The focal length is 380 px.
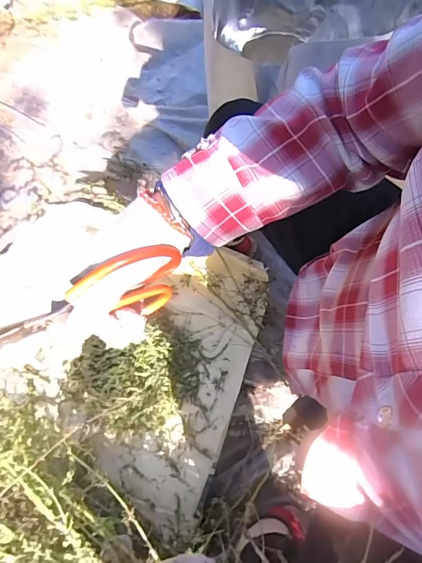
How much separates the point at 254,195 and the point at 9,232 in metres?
0.836

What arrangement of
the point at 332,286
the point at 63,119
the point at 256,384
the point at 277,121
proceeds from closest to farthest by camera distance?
the point at 277,121 → the point at 332,286 → the point at 256,384 → the point at 63,119

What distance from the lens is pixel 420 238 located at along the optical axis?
184 millimetres

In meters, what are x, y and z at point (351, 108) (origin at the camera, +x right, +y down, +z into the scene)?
(0.109, -0.134, 0.278)

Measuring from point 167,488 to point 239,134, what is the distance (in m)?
0.594

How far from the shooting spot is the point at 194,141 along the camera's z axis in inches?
38.69

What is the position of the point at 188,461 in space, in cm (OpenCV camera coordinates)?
(-3.3, 30.7, 68.2)

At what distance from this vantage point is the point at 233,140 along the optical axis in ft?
1.044

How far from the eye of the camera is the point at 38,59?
117.3cm

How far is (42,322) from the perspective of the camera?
0.325m

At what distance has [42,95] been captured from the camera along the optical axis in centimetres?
112.8

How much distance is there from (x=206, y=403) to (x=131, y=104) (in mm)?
830

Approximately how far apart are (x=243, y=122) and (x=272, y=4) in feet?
2.099

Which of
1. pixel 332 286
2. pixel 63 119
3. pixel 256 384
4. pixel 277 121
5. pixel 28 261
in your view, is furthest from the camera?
pixel 63 119

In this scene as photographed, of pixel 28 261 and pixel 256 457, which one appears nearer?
pixel 256 457

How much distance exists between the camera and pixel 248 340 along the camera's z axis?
2.430 ft

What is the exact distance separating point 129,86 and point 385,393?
3.747 ft

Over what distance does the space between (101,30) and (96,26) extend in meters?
0.027

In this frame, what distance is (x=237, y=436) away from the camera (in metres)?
0.712

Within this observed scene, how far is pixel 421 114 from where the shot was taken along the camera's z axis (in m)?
0.231

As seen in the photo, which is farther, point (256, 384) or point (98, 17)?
point (98, 17)

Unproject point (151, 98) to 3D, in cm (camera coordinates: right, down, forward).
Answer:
(-16.1, -52.3, 110.4)

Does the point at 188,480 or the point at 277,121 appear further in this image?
the point at 188,480
